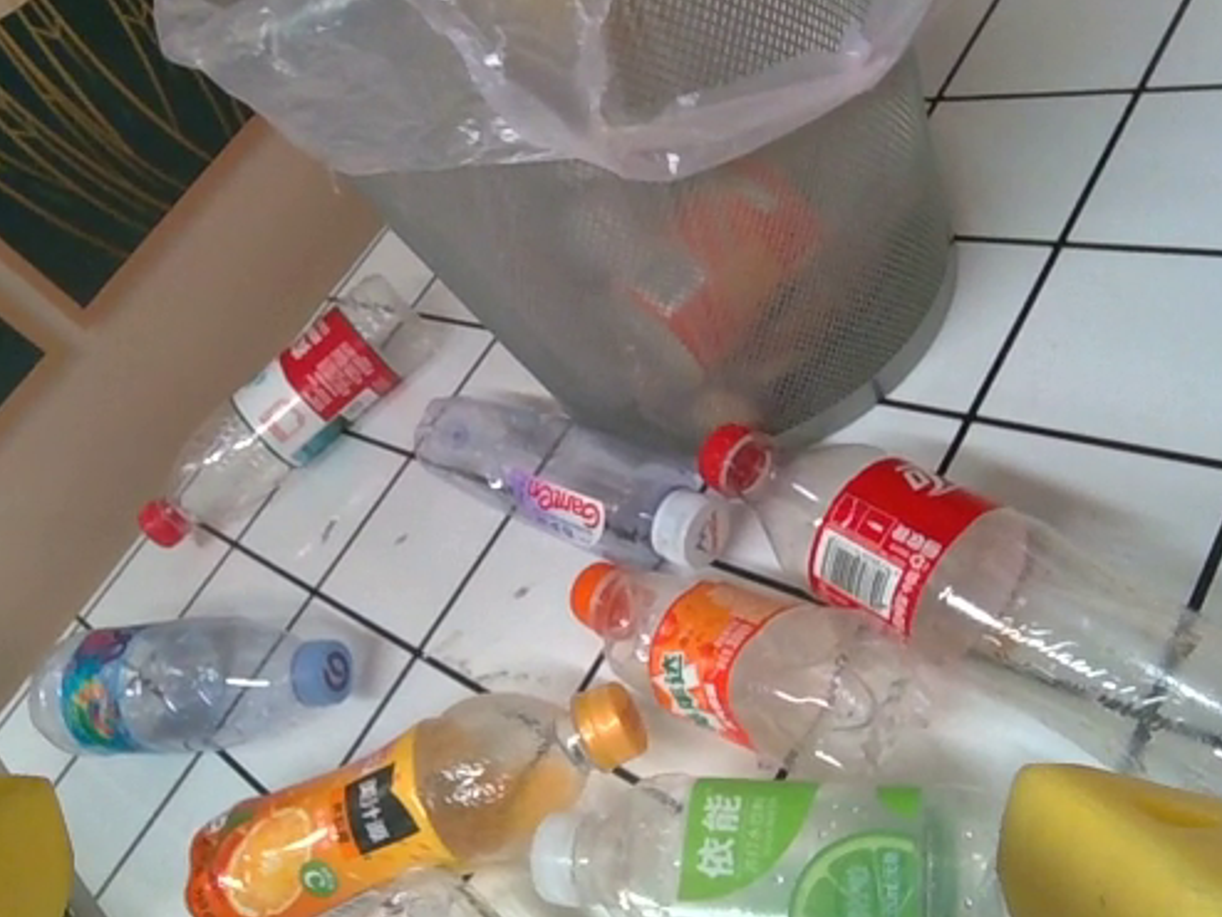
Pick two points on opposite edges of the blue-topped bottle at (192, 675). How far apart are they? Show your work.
Real size: about 6.8 cm
Endpoints: (192, 618), (192, 749)
Size in the image = 749 - 618 = 131 px
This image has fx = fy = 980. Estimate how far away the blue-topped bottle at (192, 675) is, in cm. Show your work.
Depth = focal length * real size / size in the image = 980 * 6.8 / 131 = 50.9 cm
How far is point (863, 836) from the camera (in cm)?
28.5
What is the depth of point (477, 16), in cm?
25.8
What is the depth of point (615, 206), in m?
0.340
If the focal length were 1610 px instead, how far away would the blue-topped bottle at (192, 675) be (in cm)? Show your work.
Depth = focal length * real size / size in the image = 1610 * 6.8 / 131 = 83.6 cm
